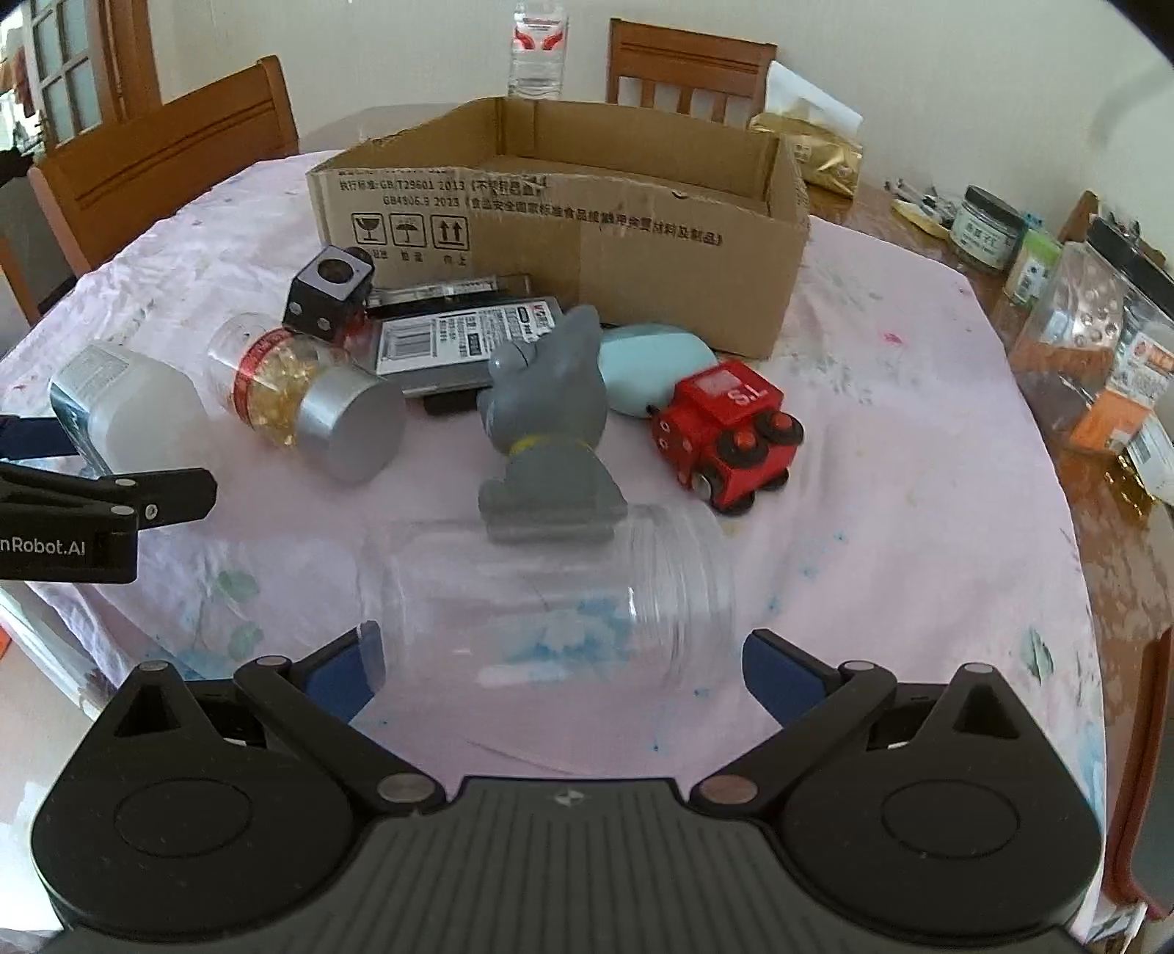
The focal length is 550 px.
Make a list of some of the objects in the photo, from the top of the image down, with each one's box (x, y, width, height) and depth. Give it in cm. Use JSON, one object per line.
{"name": "wooden chair", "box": [607, 18, 170, 105], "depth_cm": 90.9}
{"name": "cardboard box", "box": [307, 98, 502, 260], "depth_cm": 20.6}
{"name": "gold tissue pack", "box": [749, 113, 115, 84], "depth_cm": 44.3}
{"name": "glass jar with lid", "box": [950, 186, 74, 87], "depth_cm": 37.0}
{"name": "gray cat figurine", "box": [478, 305, 149, 233], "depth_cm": 16.4}
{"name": "clear plastic jar", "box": [206, 314, 200, 169], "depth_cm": 17.0}
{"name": "light blue oval object", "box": [599, 324, 119, 94], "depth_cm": 21.5}
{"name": "red toy truck", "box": [651, 360, 152, 156], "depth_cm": 18.6}

